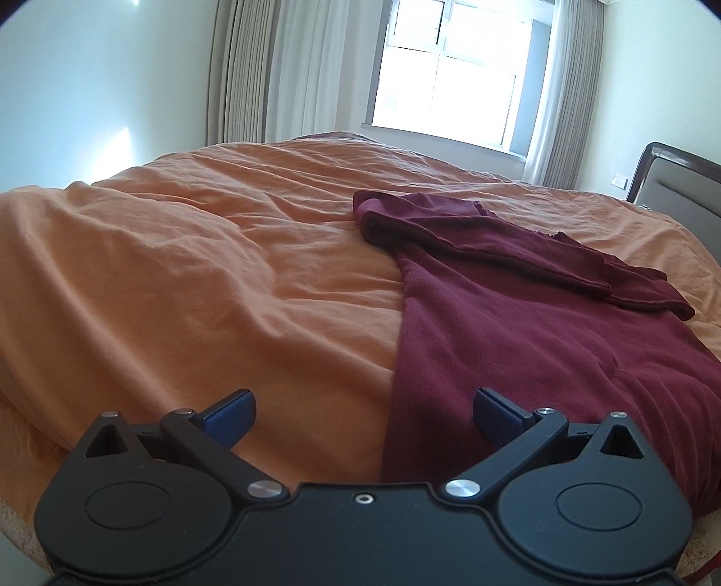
**I'd like to know the distance between the maroon garment at [518, 343] and pixel [207, 361]. Roughly is fine.**
approximately 19 cm

**Can you see whether the orange-covered bed at [189, 253] or pixel [207, 361] is farther from the camera?**
the orange-covered bed at [189, 253]

**What distance is the maroon garment at [518, 343] from the camera at? Roughly is fine.**
approximately 21 cm

**Estimate the true distance between pixel [337, 415] and the orange-covered bed at [189, 253]. Roughly is fine.**
approximately 16 cm

